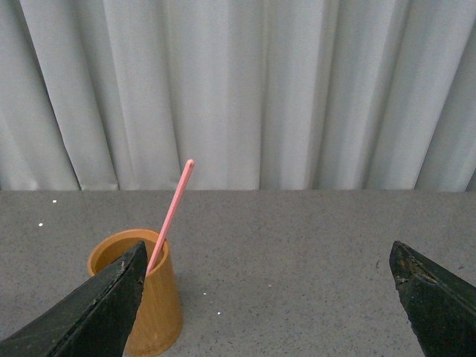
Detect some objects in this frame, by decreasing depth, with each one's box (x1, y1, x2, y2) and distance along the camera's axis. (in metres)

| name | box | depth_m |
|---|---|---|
| gray curtain | [0, 0, 476, 191] | 0.561 |
| orange cup | [88, 228, 182, 357] | 0.323 |
| pink straw | [147, 159, 194, 274] | 0.304 |

